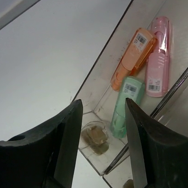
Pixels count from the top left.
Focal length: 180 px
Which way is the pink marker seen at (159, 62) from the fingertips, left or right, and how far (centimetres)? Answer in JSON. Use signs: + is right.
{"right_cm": 6.1}
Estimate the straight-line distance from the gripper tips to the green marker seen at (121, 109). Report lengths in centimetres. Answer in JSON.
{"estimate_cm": 8.4}
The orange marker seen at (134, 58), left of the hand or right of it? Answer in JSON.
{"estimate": "right"}
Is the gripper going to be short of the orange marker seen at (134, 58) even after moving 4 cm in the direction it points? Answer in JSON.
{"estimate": true}
